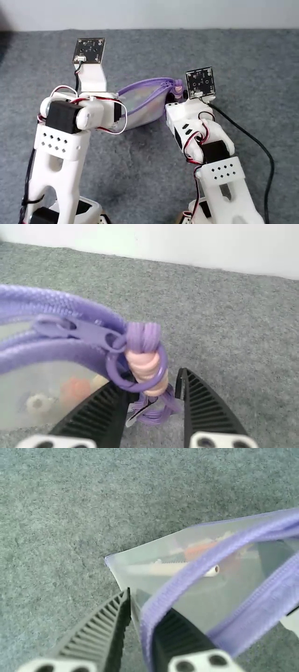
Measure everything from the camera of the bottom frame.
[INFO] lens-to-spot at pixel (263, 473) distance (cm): 34.2
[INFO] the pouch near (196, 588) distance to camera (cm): 28.8
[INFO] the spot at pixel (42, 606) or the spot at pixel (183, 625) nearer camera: spot at pixel (183, 625)
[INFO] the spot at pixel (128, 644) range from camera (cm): 28.2
